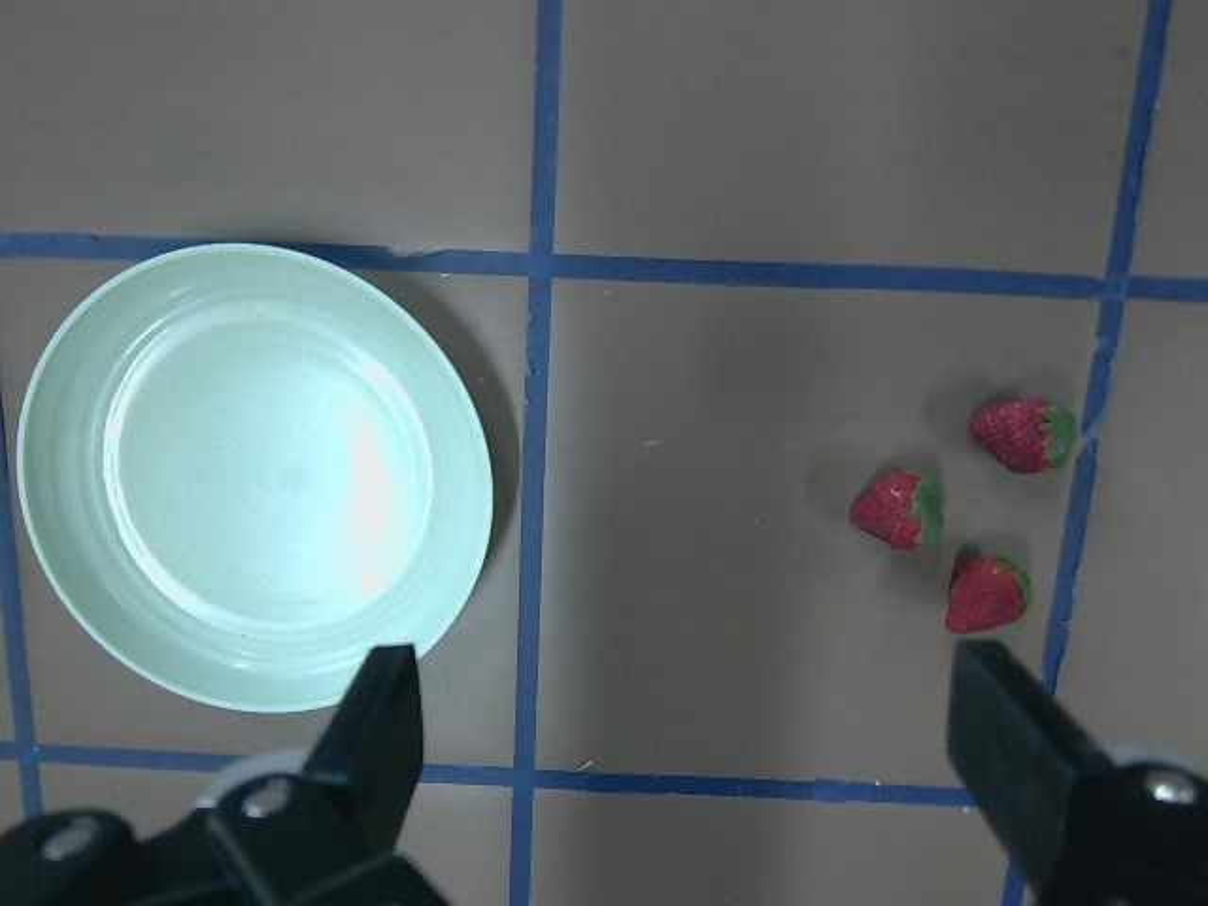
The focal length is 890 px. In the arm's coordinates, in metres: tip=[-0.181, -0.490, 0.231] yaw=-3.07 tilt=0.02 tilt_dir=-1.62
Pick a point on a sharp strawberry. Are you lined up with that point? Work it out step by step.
Sharp strawberry: at (991, 589)
Spot straight below the gripper: (656, 441)
Error right in the picture ≈ 0.138 m
Error up in the picture ≈ -0.060 m
Picture right, in the arm's axes = (cos(yaw), sin(yaw)) = (cos(-3.07), sin(-3.07)) = (-0.997, -0.072)
Picture up, in the arm's axes = (-sin(yaw), cos(yaw)) = (0.072, -0.997)
Move = error right · picture right + error up · picture up = 0.138 · (-0.997, -0.072) + (-0.060) · (0.072, -0.997) = (-0.142, 0.050) m
New position = tip + move = (-0.181, -0.490) + (-0.142, 0.050) = (-0.323, -0.440) m
Length of the move = √((-0.142)² + 0.050²) = 0.151 m
Lined up (within 0.02 m)? 0.151 ≥ 0.02, so no
